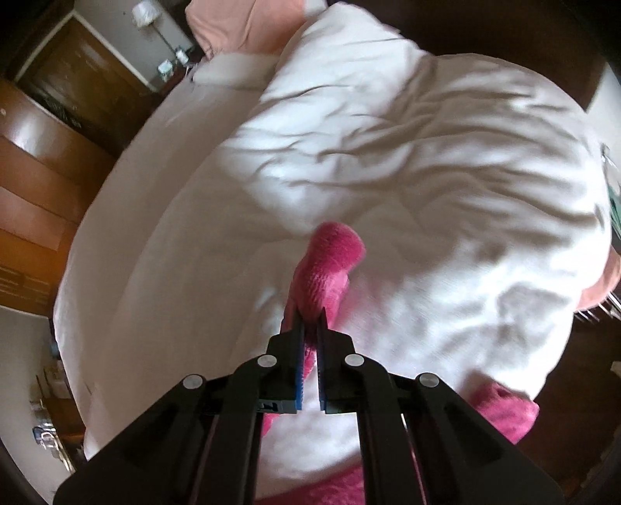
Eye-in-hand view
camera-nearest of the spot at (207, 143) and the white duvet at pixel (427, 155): the white duvet at pixel (427, 155)
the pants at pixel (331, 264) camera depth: 12 cm
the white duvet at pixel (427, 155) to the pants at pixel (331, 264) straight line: 29 cm
